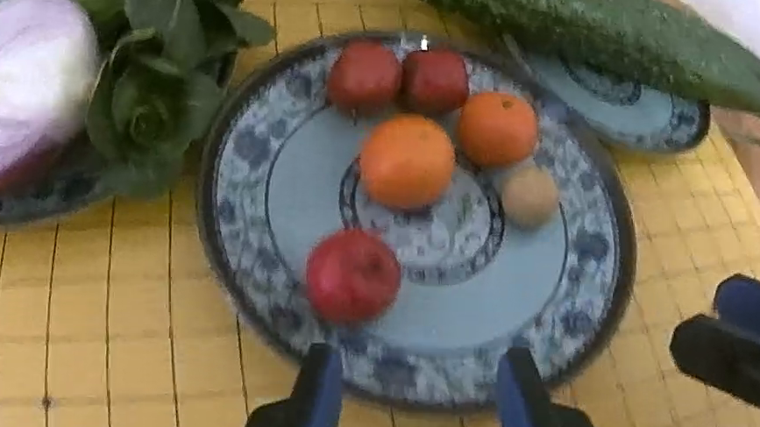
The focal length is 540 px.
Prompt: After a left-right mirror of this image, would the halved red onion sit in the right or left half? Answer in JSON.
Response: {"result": "right"}

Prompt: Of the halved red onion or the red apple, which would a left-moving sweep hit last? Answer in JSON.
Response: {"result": "the halved red onion"}

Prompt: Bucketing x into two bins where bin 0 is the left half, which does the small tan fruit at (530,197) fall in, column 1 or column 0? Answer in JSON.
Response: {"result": "column 1"}

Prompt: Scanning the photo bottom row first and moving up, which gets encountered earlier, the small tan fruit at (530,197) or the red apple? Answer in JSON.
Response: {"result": "the red apple"}

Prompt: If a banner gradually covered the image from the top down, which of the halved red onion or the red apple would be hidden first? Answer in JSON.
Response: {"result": "the halved red onion"}

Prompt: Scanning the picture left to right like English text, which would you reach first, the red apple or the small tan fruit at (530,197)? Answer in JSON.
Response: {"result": "the red apple"}

